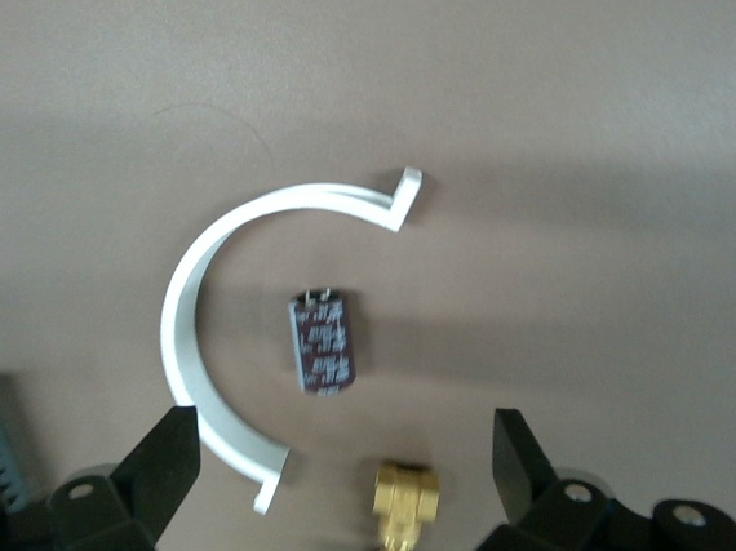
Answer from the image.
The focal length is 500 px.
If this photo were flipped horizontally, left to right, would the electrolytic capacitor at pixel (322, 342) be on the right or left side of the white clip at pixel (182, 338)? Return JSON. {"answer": "left"}
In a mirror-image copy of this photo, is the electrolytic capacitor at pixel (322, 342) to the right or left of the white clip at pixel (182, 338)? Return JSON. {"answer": "left"}
